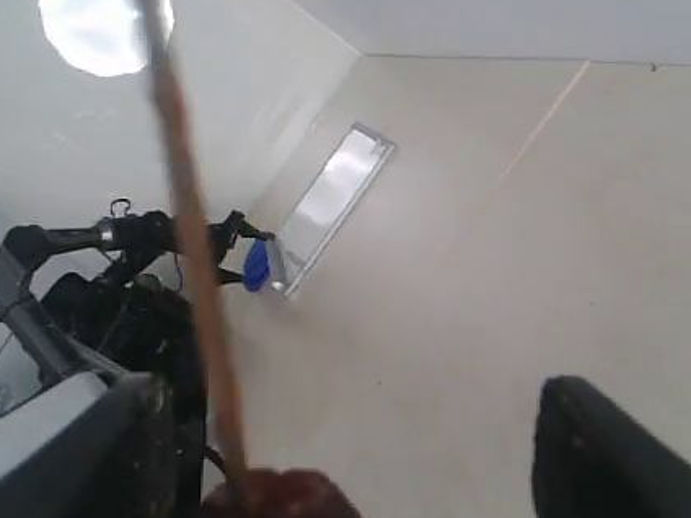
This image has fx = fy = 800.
depth separation the spot at pixel (654, 474) to the spot at pixel (136, 98) (mm) = 1547
farthest of the spot at pixel (72, 28) and the spot at pixel (484, 13) = spot at pixel (72, 28)
closest between the spot at pixel (649, 287) and the spot at pixel (80, 217) = spot at pixel (649, 287)
viewer distance to the spot at pixel (527, 489) (mm) = 511
Euclidean distance the spot at pixel (649, 287) to the spot at pixel (484, 13) (mm) = 462
Euclidean distance the spot at pixel (654, 474) to the spot at pixel (80, 217) (mm) = 1727
